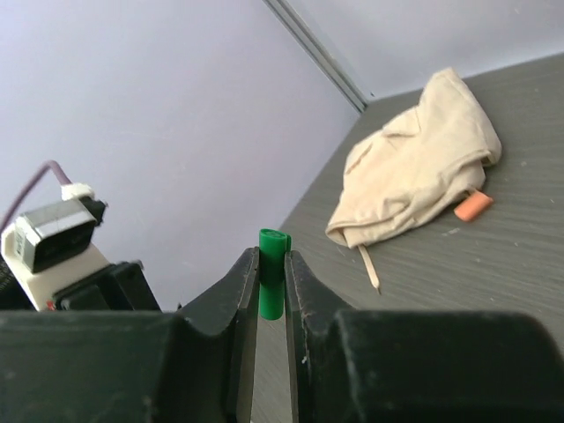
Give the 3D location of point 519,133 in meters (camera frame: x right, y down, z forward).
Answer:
(0.337, -0.114, 0.476)

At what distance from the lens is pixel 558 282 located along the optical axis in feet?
1.078

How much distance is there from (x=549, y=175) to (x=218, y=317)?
472mm

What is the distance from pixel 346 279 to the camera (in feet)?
1.790

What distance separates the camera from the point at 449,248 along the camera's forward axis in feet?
1.455

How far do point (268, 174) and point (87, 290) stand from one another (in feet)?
2.131

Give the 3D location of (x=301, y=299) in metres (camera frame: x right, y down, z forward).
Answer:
(0.006, 0.022, 0.090)

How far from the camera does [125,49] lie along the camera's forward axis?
2.283 feet

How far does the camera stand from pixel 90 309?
0.235 m

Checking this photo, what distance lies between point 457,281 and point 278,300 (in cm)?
34.0

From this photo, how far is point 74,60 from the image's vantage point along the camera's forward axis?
0.661 meters

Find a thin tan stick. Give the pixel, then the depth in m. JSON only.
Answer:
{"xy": [370, 269], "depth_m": 0.521}

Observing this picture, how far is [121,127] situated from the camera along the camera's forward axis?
2.330 feet

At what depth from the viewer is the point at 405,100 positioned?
770mm

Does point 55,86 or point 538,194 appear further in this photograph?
point 55,86

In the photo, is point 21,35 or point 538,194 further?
point 21,35

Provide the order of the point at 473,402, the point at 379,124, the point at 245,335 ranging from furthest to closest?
the point at 379,124, the point at 245,335, the point at 473,402

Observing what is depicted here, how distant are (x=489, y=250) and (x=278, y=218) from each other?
0.542 m
